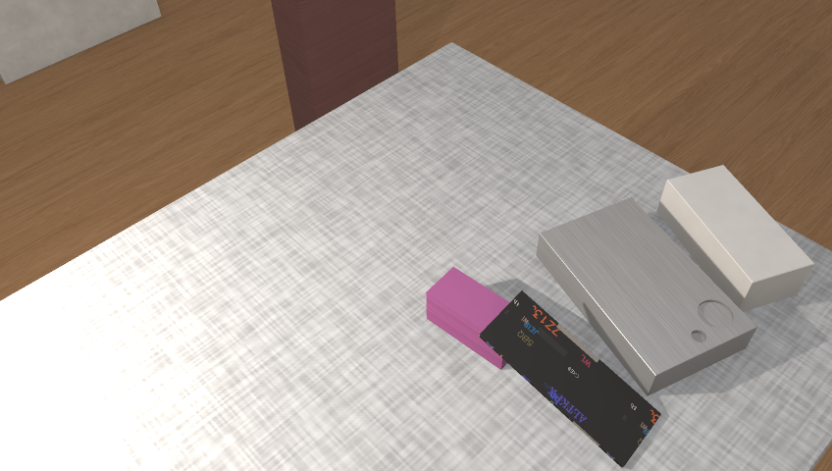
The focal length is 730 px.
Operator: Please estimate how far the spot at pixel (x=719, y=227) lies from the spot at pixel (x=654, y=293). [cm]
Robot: 11 cm
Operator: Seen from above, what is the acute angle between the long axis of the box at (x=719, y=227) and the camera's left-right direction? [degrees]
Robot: 72°
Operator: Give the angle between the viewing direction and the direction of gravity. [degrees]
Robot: 42°
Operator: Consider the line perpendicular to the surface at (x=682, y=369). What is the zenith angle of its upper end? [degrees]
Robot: 90°
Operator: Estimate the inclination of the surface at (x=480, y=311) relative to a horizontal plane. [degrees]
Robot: 0°
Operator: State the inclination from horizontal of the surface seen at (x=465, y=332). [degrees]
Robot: 90°
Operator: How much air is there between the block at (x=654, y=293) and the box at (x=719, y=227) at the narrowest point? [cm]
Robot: 2 cm
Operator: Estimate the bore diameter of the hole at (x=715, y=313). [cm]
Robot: 3 cm
